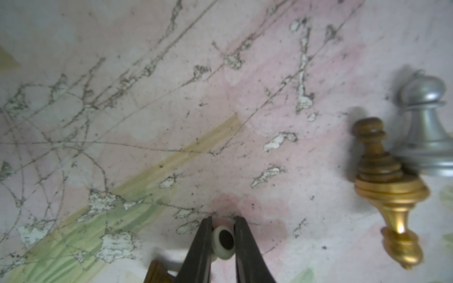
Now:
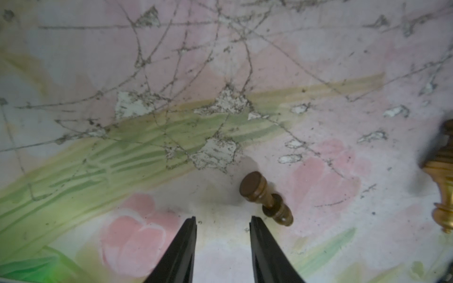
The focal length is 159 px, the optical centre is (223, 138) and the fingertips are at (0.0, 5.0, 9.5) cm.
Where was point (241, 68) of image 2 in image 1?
[93, 173]
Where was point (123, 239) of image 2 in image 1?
out of view
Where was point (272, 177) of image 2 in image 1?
[180, 249]
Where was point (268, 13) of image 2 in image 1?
[88, 122]
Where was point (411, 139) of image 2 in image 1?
[320, 158]
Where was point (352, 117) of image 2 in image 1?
[229, 167]
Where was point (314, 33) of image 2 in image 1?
[138, 115]
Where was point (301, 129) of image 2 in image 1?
[182, 198]
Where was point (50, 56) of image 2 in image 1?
out of view
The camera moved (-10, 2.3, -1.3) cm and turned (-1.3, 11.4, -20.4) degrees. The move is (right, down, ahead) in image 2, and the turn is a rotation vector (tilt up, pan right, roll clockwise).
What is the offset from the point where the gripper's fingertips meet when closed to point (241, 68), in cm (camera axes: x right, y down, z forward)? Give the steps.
Match in image 1: (93, 173)
Lens distortion: small
Corrected for the turn = (93, 173) rotated by (1.3, -11.4, 20.4) degrees = (25, 112)
Shift in x = 25 - 241 = -216 px
Pixels from centre = 25 - 223 = -198 px
Depth = (focal length × move right - pixels from centre × move ahead) / shift = (159 × (-10) - (-198) × (-1.3)) / (-216) = (-1590 - 257.4) / (-216) = -1847.4 / (-216) = 8.6 cm
Right of the camera ≈ 0.9 cm
Down from the camera ≈ -3.5 cm
From the fingertips = (right, down, depth) - fingertips = (0.9, -3.5, 8.6) - (0.0, 5.0, 9.5) = (0.9, -8.5, -0.9) cm
Between the fingers? no
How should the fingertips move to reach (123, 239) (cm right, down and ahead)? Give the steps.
Match in image 1: out of view, so can't triangulate
Depth by eye ≈ 10.9 cm
Right of the camera ≈ -6.9 cm
Down from the camera ≈ 6.5 cm
From the fingertips = (right, down, depth) - fingertips = (-6.9, 6.5, 10.9) - (0.0, 5.0, 9.5) = (-6.9, 1.5, 1.4) cm
Between the fingers? no
